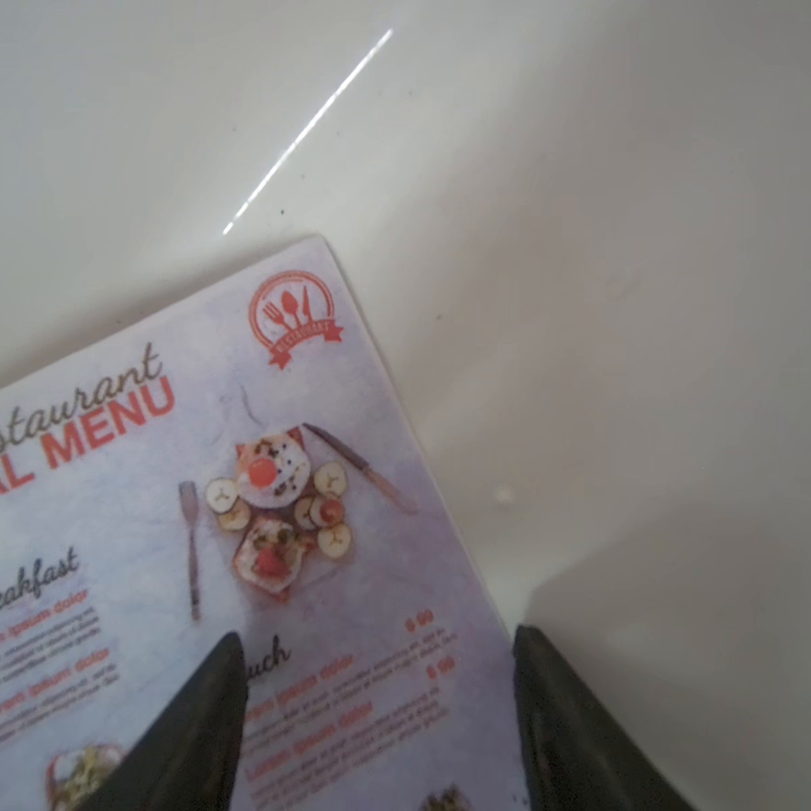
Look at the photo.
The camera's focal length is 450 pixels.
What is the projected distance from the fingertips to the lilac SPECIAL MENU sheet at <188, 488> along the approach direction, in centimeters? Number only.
2.1
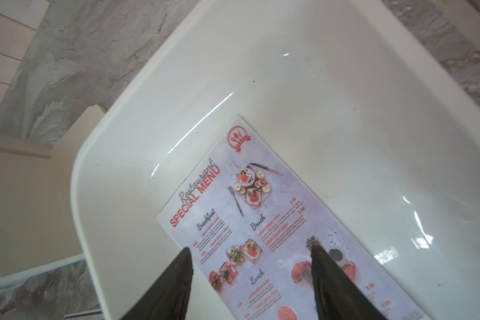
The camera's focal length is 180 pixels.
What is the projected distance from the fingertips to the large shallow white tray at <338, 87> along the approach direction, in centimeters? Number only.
8.2
